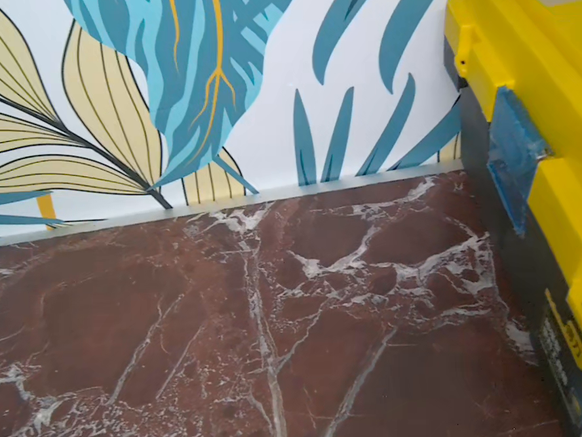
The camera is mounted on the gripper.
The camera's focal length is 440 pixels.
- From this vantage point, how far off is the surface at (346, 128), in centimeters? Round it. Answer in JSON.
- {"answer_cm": 47}
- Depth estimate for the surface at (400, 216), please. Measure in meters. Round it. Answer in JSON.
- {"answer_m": 0.43}
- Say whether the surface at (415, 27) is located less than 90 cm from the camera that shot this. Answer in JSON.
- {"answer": true}
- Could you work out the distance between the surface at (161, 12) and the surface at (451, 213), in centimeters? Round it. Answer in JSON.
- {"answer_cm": 32}
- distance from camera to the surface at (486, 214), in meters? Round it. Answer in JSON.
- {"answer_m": 0.38}
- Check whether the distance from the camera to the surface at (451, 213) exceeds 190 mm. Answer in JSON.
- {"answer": true}
